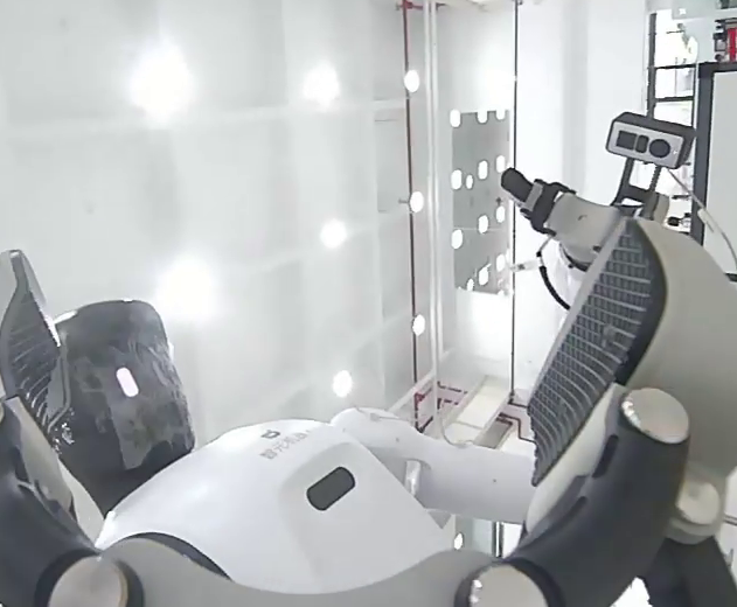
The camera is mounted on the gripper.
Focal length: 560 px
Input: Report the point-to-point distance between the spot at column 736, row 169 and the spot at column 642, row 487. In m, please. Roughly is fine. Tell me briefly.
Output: ~1.07 m
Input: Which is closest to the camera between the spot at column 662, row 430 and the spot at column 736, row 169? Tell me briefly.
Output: The spot at column 662, row 430 is the nearer one.
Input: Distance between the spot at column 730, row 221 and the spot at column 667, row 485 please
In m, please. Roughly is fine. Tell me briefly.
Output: About 1.08 m apart.
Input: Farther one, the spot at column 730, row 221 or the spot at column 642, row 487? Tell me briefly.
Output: The more distant is the spot at column 730, row 221.
